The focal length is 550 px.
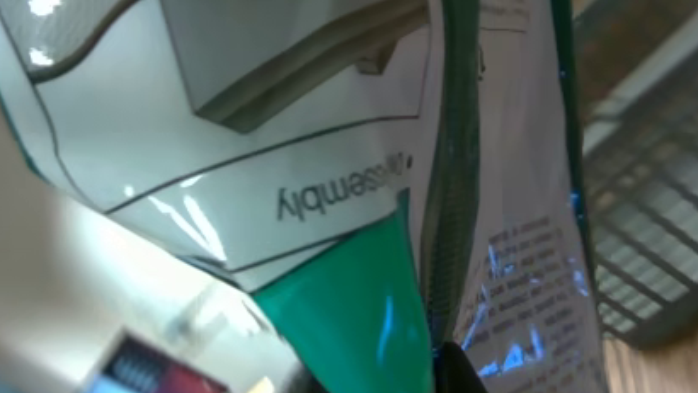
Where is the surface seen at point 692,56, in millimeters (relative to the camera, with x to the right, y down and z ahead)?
(278, -113, 410)

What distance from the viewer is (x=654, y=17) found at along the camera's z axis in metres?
0.638

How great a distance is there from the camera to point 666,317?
58.3 cm

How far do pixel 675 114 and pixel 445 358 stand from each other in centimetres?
46.3

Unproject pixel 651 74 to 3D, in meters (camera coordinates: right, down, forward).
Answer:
(0.247, -0.100, 0.420)

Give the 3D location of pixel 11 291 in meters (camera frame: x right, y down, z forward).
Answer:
(-1.671, 0.469, 2.994)

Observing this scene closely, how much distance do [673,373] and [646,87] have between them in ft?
1.097

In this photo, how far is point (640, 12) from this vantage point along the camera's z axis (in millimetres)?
639

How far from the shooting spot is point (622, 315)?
59.0 cm

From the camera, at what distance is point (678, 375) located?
1.835 feet

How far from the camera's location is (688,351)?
56.3 cm

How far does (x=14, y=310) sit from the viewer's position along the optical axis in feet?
9.830

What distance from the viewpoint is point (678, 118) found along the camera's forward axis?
449 mm

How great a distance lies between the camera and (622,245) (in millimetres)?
537
